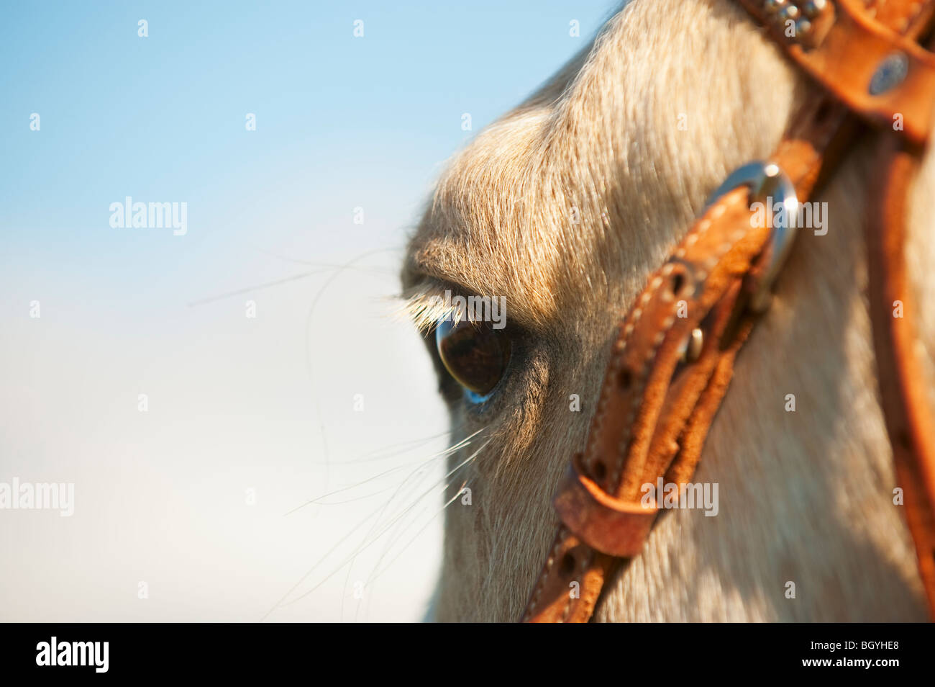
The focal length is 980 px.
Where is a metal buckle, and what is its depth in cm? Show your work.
Location: (780, 231)
Opposite edges: (759, 160), (769, 304)
Span in the image = √((769 - 759)² + (304 - 160)²) = 144 px
True span ≈ 3.7 cm
Depth = focal length × true span / span in the image = 980 × 3.7 / 144 = 25.2 cm
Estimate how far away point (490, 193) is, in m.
0.326
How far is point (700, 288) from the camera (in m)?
0.259
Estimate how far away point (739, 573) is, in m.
0.257
